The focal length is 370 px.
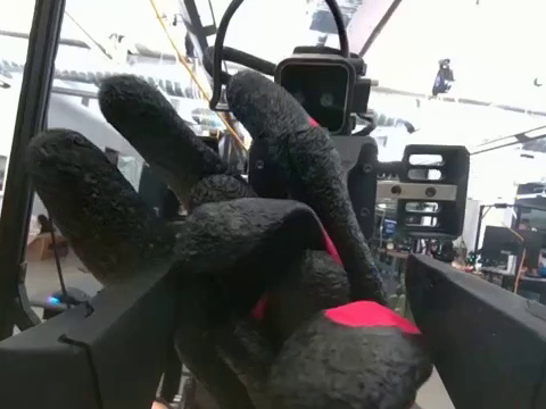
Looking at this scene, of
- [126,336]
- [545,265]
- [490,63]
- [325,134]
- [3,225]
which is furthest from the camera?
[545,265]

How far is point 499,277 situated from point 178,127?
5.00 m

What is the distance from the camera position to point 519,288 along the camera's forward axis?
4.11m

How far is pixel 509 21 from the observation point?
347.1 centimetres

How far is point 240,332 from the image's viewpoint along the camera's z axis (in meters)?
0.10

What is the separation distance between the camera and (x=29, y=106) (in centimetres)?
59.8

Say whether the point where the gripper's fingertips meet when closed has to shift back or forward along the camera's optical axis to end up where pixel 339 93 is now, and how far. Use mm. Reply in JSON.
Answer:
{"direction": "forward", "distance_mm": 120}

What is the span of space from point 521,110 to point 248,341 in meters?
5.62

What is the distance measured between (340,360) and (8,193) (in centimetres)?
68.4

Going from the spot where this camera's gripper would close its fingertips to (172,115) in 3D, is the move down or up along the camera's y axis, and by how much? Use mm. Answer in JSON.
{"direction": "up", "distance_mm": 47}

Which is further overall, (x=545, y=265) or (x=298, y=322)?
(x=545, y=265)

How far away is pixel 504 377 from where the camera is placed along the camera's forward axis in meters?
0.07

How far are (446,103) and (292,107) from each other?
5.31m

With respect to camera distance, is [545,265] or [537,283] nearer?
[537,283]

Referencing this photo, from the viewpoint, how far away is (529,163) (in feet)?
17.05

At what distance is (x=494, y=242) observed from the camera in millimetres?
4444

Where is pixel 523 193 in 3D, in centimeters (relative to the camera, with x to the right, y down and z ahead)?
(353.3, -15.1, 524.9)

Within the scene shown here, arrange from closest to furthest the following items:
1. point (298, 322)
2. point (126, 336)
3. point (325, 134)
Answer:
1. point (126, 336)
2. point (298, 322)
3. point (325, 134)

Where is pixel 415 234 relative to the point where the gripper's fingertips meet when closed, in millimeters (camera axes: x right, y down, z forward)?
(84, 0, 127)

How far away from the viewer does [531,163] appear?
518.9 centimetres

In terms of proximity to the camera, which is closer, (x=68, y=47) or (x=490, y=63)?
(x=490, y=63)

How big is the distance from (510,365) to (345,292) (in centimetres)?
3.9

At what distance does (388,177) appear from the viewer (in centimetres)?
23.0

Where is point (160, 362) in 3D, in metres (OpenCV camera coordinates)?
(-0.027, 0.039, 0.088)

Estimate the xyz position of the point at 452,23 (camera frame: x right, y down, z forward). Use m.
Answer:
(1.741, -1.766, 3.611)

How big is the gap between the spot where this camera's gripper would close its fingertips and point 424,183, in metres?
0.15

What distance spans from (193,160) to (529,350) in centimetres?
9.8
